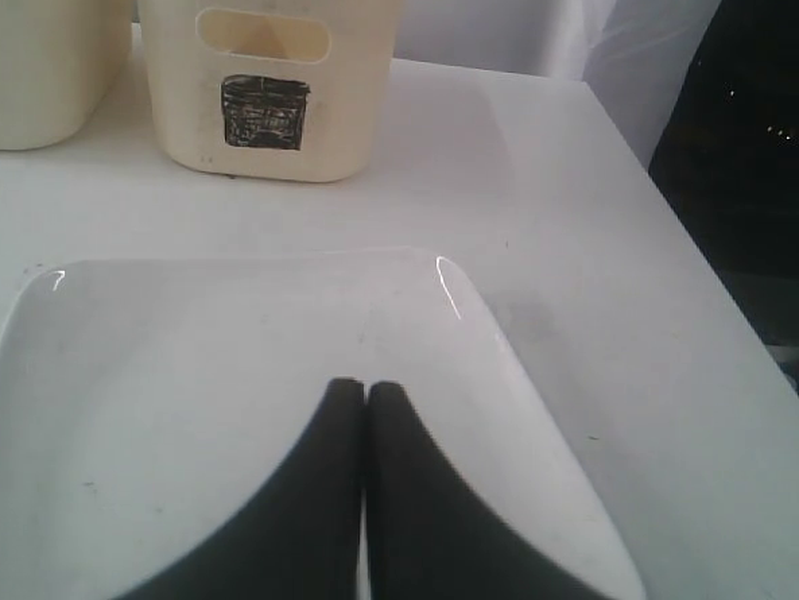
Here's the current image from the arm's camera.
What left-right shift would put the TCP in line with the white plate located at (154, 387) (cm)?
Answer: 10.2 cm left
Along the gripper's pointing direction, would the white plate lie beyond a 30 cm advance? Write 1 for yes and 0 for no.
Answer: 0
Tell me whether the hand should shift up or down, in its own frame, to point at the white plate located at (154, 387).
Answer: down
